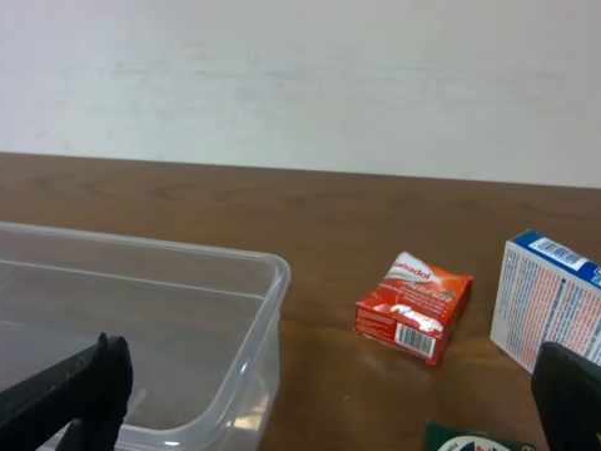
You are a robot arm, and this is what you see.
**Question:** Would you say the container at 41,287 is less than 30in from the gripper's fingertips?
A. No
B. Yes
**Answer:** B

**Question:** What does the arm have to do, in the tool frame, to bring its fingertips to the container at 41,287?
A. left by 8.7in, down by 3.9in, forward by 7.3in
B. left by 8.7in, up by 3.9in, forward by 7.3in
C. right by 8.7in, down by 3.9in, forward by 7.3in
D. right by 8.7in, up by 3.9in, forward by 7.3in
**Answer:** A

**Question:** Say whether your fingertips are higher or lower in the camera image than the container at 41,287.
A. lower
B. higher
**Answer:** A

